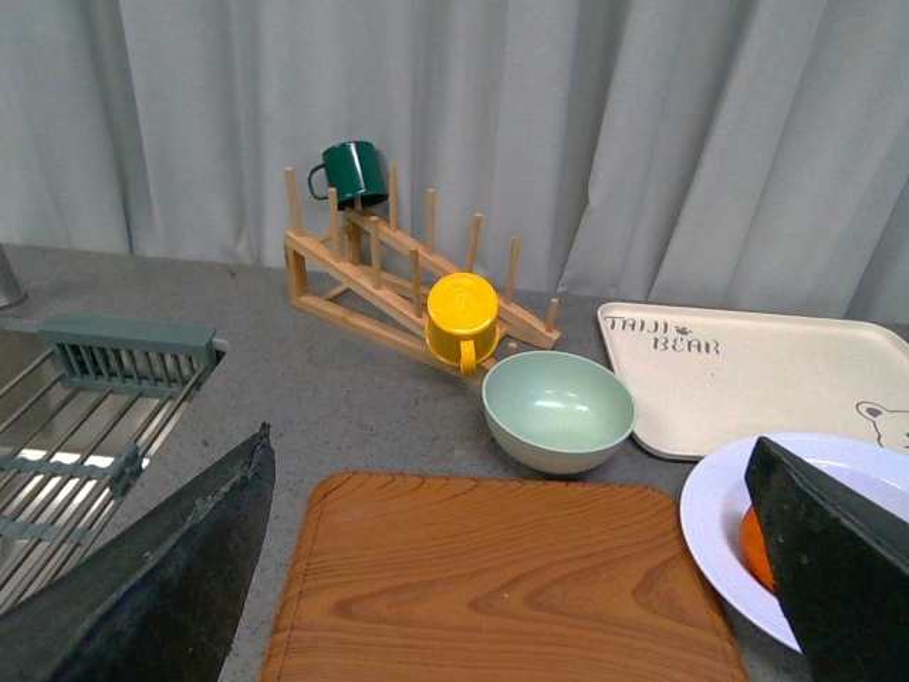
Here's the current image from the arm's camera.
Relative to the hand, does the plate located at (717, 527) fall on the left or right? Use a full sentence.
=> Horizontally, the plate located at (717, 527) is offset from the gripper to the right.
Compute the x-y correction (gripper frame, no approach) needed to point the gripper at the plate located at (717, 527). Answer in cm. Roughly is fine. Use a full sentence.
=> The sideways and vertical offset from the gripper's axis to the plate located at (717, 527) is 19 centimetres right and 27 centimetres down.
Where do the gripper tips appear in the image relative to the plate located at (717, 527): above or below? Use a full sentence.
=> In the image, the gripper tips are above the plate located at (717, 527).
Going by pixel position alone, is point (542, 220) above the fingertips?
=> Yes.
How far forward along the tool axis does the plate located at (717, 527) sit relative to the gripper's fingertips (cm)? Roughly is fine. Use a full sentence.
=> Depth-wise, along the approach, the plate located at (717, 527) lies in front of the fingers by 23 centimetres.
